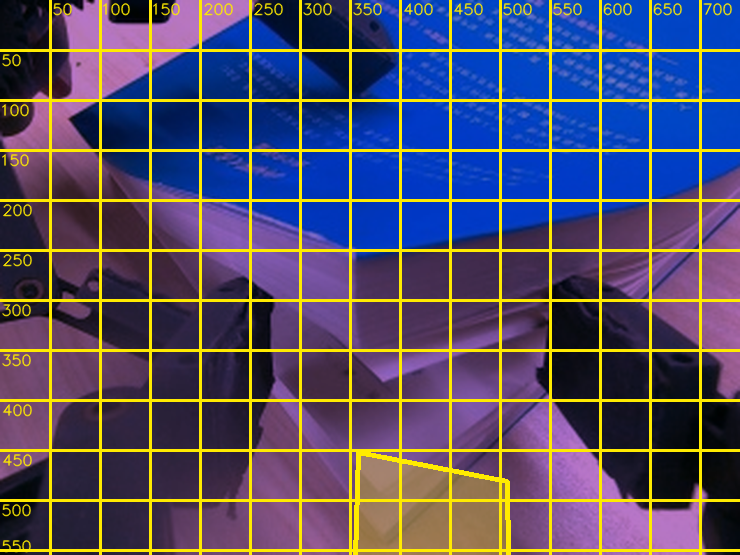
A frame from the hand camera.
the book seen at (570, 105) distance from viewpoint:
14.4 cm
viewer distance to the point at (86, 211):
19.1 cm
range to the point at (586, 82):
15.4 cm
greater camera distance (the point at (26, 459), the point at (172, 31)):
the point at (172, 31)
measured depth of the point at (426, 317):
8.2 cm
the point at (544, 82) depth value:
15.8 cm
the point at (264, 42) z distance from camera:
18.0 cm
